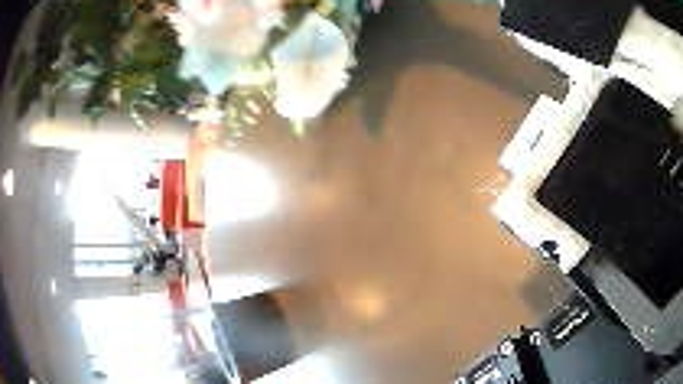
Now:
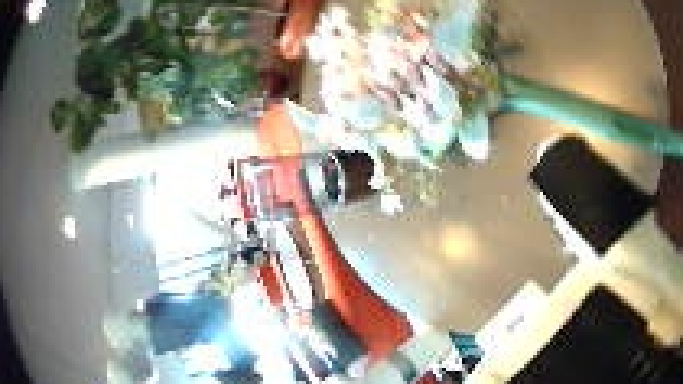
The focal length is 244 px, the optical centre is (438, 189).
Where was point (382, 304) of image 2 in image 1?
out of view
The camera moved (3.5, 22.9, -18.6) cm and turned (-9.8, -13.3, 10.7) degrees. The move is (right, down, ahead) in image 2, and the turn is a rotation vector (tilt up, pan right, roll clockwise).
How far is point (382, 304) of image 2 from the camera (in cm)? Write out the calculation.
Same point in image 1: out of view, so can't triangulate
Estimated depth ≈ 123.0 cm
